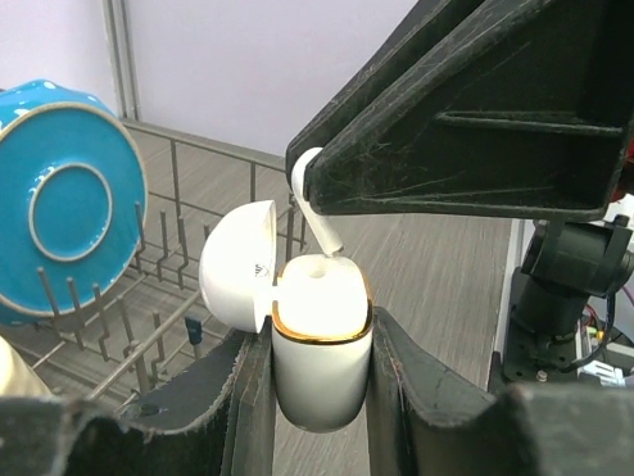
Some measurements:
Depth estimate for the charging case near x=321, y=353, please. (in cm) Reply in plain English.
In this image, the depth of the charging case near x=321, y=353 is roughly 10.5 centimetres.
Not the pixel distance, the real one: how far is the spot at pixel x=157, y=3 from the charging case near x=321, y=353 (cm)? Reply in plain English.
In the real scene, the spot at pixel x=157, y=3 and the charging case near x=321, y=353 are separated by 90.2 centimetres, point to point.
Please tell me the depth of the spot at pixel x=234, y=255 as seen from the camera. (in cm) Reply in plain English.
The spot at pixel x=234, y=255 is at a depth of 10.4 centimetres.
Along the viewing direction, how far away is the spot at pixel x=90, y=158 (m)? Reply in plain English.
The estimated depth of the spot at pixel x=90, y=158 from the camera is 0.416 metres.
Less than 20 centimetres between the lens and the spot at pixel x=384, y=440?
Yep
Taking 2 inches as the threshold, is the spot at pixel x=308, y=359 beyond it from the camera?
Yep
